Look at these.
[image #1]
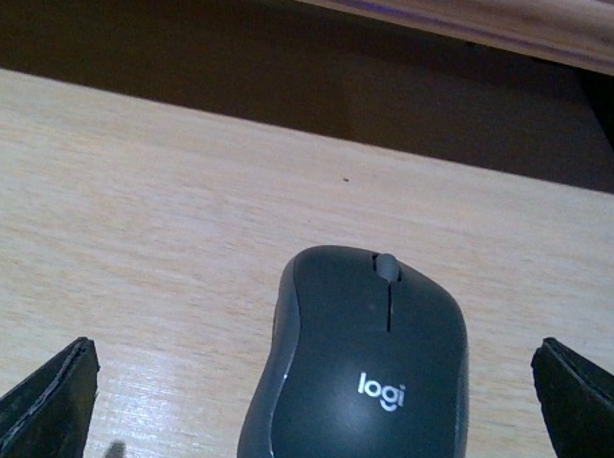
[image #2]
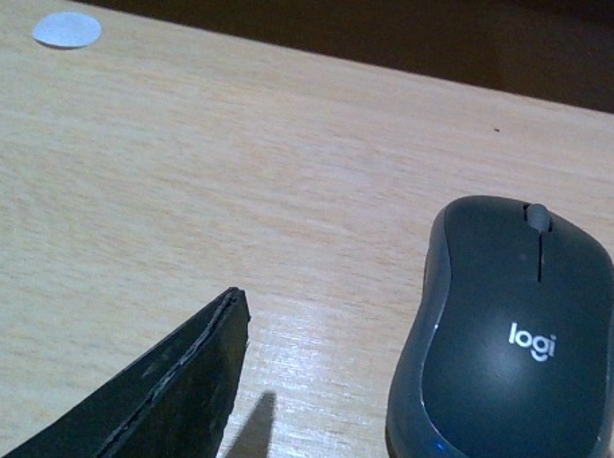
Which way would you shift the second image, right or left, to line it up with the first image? Left.
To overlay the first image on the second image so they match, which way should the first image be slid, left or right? Right.
